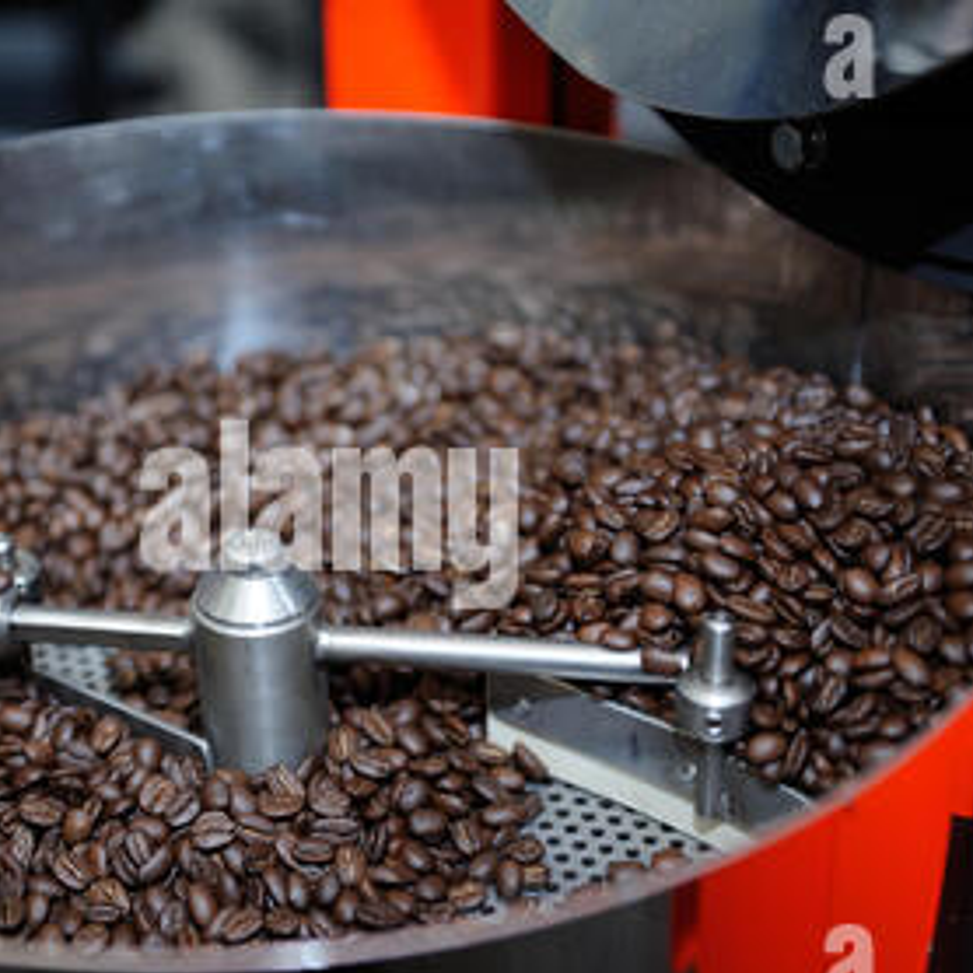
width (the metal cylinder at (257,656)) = 3.0 cm.
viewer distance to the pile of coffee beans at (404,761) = 64.2 cm.
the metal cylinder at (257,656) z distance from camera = 62.0 cm.
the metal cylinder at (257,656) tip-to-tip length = 6.0 cm.
